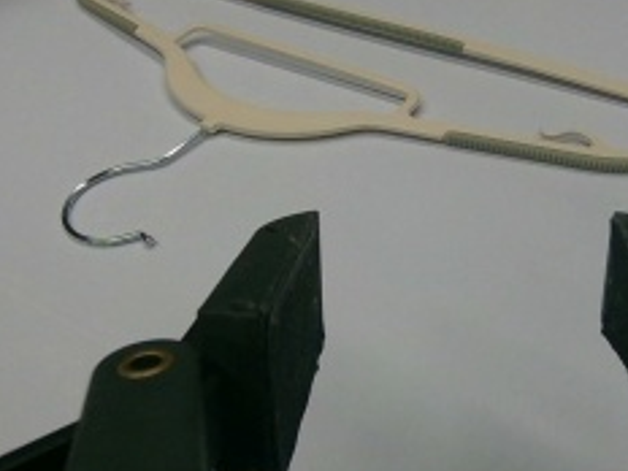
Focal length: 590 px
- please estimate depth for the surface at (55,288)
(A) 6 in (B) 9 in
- B
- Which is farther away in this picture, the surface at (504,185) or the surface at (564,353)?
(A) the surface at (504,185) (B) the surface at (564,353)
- A
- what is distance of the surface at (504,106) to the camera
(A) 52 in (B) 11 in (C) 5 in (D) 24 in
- B
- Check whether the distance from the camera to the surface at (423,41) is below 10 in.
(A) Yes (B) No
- B
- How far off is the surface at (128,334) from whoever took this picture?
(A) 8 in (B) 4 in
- A
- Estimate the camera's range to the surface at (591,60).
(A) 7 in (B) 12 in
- B
